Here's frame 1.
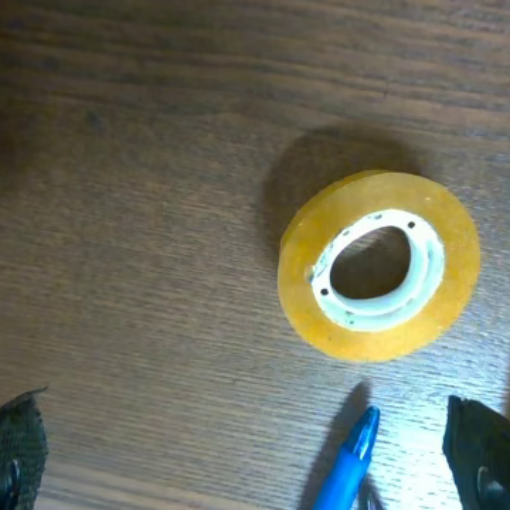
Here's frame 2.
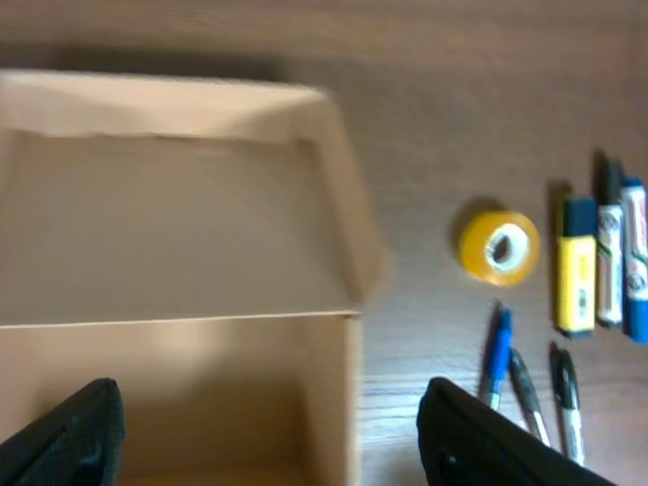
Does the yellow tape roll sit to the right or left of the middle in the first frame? right
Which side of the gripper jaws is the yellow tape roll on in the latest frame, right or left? right
